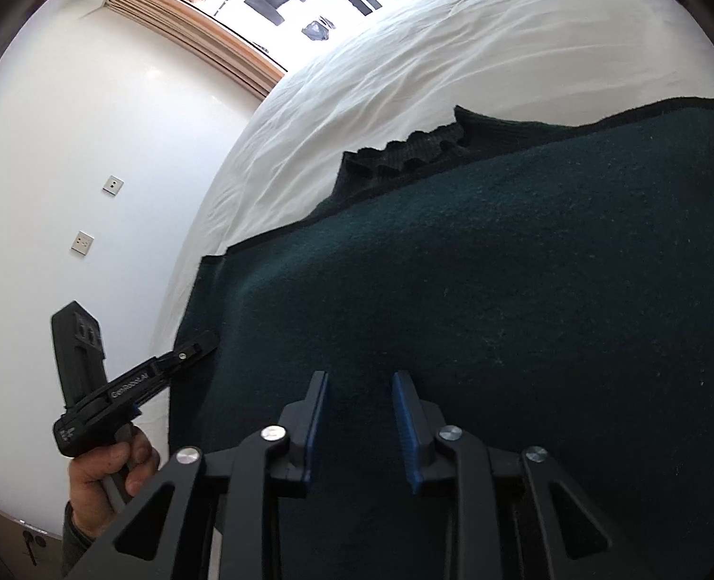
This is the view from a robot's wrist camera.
Question: Is pixel [163, 111] further back in the scene than the sweater at pixel [479, 306]?
A. No B. Yes
Answer: B

Question: For pixel [193, 161] and pixel [490, 464], how much farther from the camera is the first?
A. 131.4 cm B. 66.9 cm
Answer: A

Question: Under 6 cm from the camera, pixel [356, 379]?
A. Yes B. No
Answer: B

